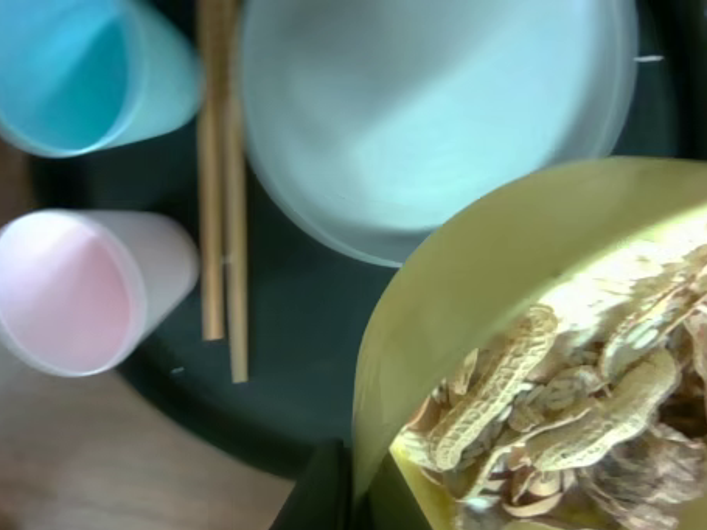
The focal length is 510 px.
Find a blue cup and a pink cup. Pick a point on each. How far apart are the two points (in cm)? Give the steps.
Blue cup: at (78, 67), depth ≈ 23.6 cm
Pink cup: at (87, 274), depth ≈ 26.2 cm
Difference across the image ≈ 9.8 cm
Depth difference = 26.2 - 23.6 = 2.6 cm
Straight-line distance = √(difference across the image² + depth difference²) = √(9.8² + 2.6²) = 10.1 cm
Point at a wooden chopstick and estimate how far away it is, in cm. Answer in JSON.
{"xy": [208, 122], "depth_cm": 27.9}
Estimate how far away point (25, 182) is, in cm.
31.3
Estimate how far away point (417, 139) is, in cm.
26.8
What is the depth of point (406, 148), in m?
0.27
